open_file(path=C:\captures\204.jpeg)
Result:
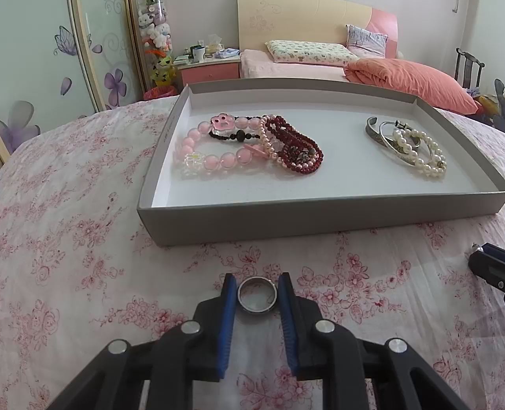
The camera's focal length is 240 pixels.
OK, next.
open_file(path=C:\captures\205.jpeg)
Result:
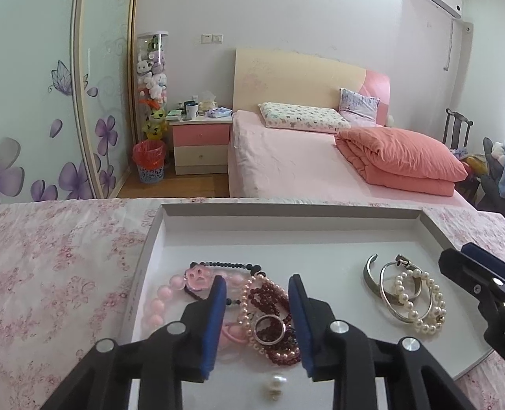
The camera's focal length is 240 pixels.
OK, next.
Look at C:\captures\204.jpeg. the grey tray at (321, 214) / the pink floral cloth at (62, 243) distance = 0.191 m.
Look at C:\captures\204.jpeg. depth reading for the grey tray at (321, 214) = 0.129 m.
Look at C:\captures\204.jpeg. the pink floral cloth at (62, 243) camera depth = 0.146 m.
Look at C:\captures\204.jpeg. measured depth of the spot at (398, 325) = 0.104 m.
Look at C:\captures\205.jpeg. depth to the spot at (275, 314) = 0.161 m.
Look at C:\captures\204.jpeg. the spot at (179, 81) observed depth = 1.686 m.
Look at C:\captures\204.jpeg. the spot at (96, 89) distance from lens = 1.087 m.
